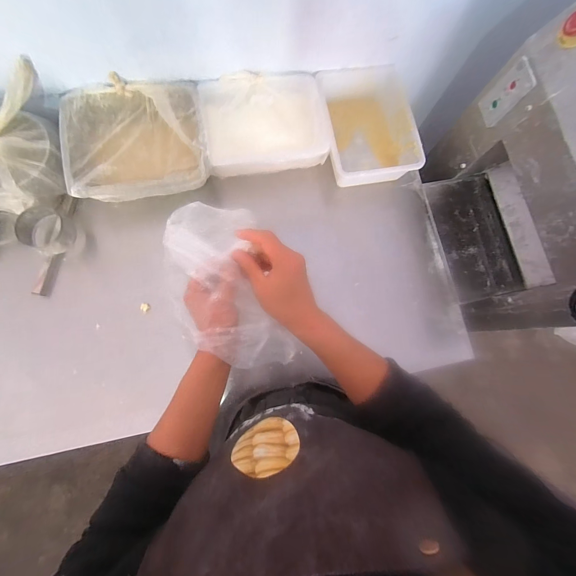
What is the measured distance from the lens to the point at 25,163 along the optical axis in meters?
0.632

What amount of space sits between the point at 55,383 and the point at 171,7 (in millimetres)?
886

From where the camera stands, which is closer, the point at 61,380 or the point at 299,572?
the point at 299,572

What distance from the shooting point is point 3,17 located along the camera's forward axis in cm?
58.7

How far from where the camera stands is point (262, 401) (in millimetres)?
494

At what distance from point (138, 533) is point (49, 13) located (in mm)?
932

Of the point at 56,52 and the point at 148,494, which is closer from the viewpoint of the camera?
the point at 148,494

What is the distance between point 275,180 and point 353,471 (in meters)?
0.700

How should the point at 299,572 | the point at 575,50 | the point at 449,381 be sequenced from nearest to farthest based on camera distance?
the point at 299,572, the point at 575,50, the point at 449,381

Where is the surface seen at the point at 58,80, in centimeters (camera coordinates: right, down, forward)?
(-51.6, -46.6, 65.7)

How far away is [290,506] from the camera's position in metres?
0.243

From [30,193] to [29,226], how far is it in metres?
0.082

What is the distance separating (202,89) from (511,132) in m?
0.729

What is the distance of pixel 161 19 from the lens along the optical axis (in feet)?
2.121

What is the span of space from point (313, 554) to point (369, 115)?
2.940 ft

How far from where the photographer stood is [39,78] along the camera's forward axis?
64.7cm

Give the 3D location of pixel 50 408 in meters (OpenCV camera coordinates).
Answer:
(-0.541, 0.275, 0.666)

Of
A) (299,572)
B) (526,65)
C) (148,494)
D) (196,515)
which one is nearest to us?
(299,572)

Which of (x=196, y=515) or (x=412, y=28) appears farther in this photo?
(x=412, y=28)

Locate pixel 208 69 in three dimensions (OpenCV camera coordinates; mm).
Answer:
(-199, -549, 734)

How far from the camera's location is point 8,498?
4.300 ft

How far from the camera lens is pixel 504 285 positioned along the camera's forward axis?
82.7 centimetres

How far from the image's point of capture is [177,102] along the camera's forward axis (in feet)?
2.320
